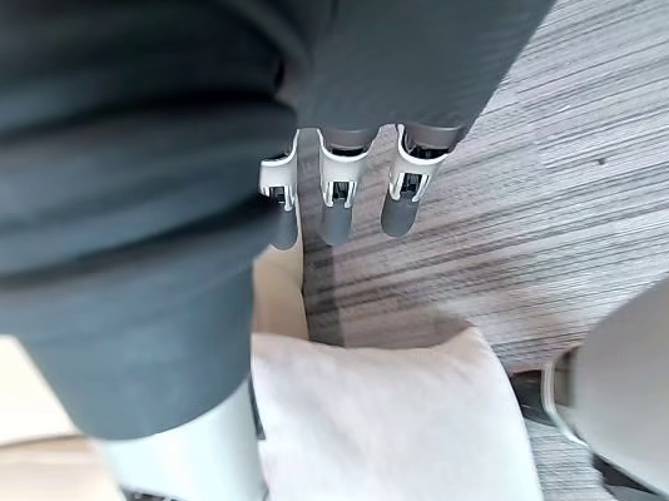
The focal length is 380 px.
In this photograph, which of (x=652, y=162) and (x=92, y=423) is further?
(x=652, y=162)

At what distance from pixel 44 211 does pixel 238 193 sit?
0.091 feet

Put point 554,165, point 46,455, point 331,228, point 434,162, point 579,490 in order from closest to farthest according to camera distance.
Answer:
point 434,162, point 331,228, point 46,455, point 579,490, point 554,165

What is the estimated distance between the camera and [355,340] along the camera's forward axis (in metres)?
0.595

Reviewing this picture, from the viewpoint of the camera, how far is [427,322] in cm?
56.4

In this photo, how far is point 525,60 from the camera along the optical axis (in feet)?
2.061

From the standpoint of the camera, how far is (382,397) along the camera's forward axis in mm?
361

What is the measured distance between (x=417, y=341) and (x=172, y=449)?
20.48 inches

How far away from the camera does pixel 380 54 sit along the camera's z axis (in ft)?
0.238

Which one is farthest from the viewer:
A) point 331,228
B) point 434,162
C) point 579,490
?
point 579,490

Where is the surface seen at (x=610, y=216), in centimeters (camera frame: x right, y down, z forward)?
(36.1, -4.4, 52.3)

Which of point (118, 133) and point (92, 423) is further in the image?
point (92, 423)

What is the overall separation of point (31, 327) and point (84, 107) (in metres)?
0.034

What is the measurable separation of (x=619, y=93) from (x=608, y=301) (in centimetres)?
29.3

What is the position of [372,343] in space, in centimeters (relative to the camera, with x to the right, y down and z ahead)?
(5.9, 14.5, 58.4)

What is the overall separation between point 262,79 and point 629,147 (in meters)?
0.634

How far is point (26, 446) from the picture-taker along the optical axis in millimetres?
268

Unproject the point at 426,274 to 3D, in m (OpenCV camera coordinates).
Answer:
(0.140, 0.038, 0.587)

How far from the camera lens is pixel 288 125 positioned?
0.068 meters

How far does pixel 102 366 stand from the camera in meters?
0.062

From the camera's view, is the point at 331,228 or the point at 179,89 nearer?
the point at 179,89

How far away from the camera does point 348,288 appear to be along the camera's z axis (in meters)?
0.626

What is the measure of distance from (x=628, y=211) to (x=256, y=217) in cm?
59.8
